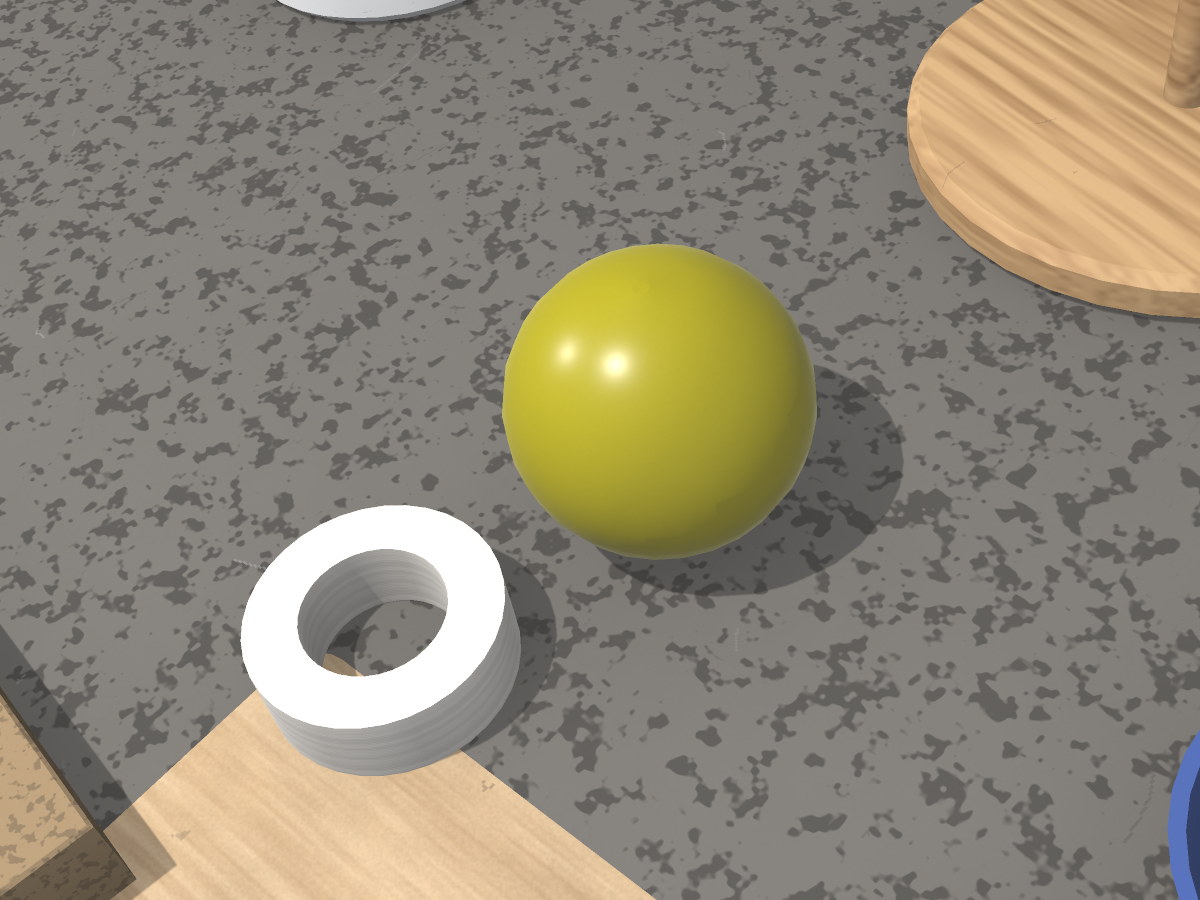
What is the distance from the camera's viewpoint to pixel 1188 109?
1.294 ft

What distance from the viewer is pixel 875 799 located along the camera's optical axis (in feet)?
0.97

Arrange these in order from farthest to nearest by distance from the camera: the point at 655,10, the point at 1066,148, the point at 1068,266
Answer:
the point at 655,10 → the point at 1066,148 → the point at 1068,266

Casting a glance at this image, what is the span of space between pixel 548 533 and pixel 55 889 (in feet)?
0.41

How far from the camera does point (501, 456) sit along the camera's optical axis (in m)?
0.37

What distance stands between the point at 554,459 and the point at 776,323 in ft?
0.17

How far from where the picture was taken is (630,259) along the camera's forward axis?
0.31 metres

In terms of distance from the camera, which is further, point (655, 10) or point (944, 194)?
point (655, 10)

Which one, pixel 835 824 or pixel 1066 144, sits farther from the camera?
pixel 1066 144

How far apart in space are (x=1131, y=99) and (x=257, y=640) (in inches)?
10.25

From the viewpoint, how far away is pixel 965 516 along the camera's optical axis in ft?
1.11

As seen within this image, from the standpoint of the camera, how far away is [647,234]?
0.41 meters

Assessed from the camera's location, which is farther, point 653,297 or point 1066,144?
point 1066,144

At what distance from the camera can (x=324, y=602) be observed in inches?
13.05

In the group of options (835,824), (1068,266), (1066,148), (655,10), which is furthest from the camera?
(655,10)

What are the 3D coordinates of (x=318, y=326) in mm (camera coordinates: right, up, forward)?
(-75, 33, 407)

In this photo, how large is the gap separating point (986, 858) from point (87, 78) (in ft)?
1.24

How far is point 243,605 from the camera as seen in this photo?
0.35 metres

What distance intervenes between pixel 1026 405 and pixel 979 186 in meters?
0.06

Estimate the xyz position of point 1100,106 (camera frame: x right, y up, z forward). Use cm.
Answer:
(13.0, 9.0, 40.0)

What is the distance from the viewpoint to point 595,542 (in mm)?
319

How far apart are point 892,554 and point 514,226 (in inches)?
5.91

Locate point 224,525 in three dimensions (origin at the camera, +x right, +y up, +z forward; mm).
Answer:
(-89, -18, 366)
